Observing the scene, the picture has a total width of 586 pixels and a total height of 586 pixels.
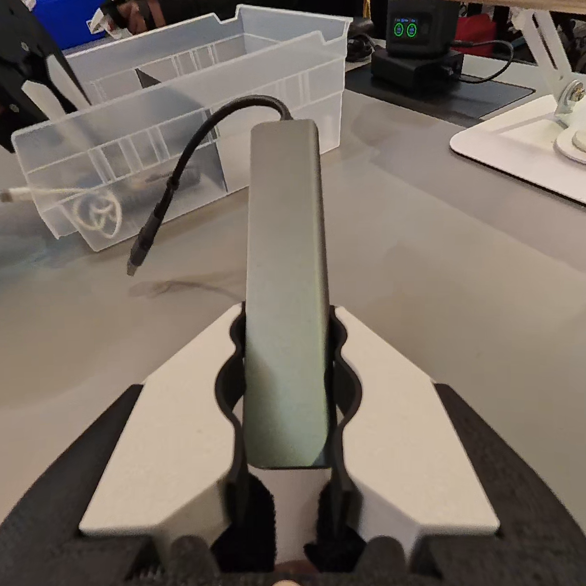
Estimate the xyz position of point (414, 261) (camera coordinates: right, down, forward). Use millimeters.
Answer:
(85, -19, 269)

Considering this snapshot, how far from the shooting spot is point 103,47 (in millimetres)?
436

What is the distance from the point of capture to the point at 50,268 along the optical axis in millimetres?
332

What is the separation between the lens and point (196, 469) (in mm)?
68

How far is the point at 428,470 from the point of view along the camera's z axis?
0.068 metres

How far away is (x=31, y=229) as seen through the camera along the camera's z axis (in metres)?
0.390

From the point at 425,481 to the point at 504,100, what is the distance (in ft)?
1.632

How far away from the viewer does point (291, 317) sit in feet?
0.406

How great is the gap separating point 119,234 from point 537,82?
48.8cm

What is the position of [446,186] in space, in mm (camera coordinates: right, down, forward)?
(130, -86, 336)

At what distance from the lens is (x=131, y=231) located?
13.56 inches

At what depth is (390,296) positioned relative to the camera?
0.810ft

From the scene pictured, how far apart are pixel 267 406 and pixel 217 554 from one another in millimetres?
87

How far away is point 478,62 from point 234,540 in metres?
0.631

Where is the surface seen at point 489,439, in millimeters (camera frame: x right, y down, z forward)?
(41, 31, 75)

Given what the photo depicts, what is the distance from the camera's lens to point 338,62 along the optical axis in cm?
36.3
